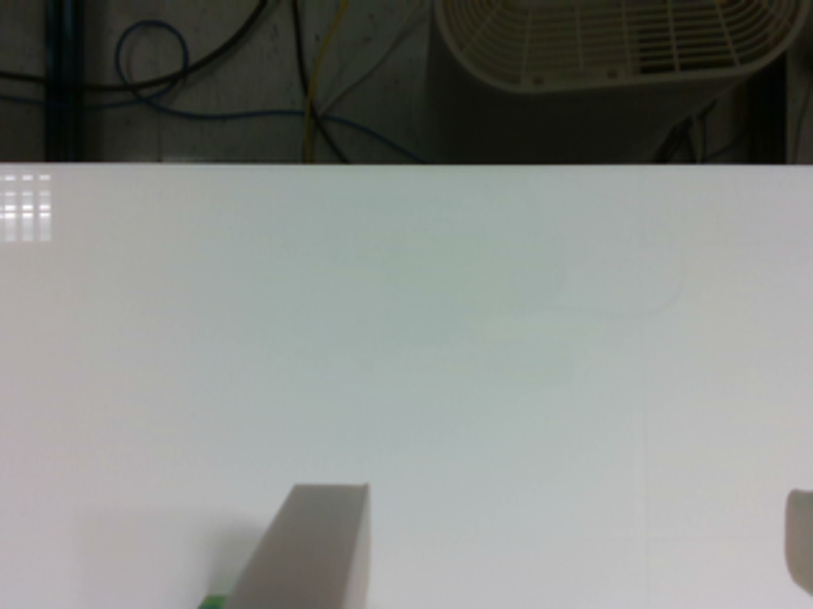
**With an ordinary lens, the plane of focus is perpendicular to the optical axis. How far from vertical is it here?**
88 deg

